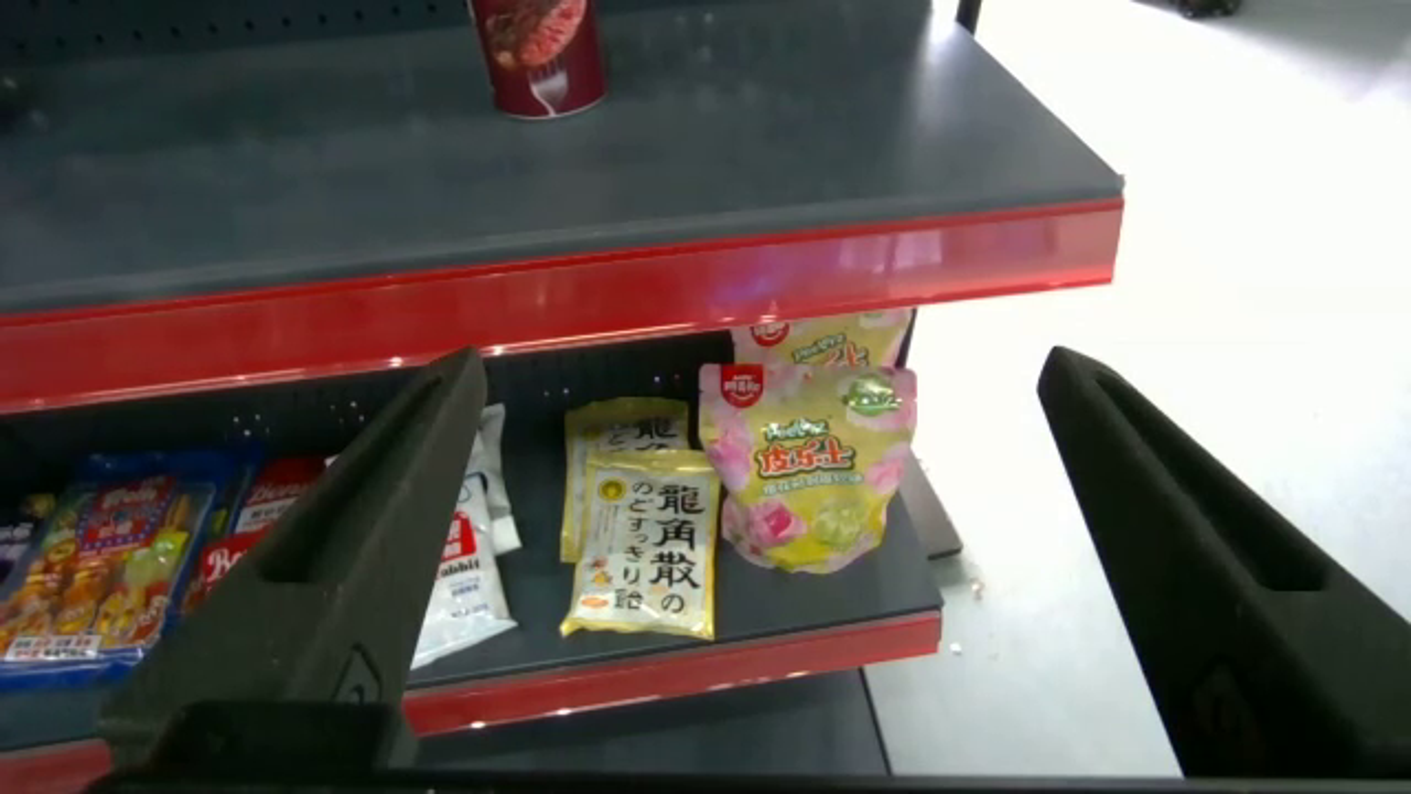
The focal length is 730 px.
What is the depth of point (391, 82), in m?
0.456
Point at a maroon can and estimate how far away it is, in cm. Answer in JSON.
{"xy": [536, 31], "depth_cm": 37.1}
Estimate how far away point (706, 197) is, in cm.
33.7
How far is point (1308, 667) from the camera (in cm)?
7.1
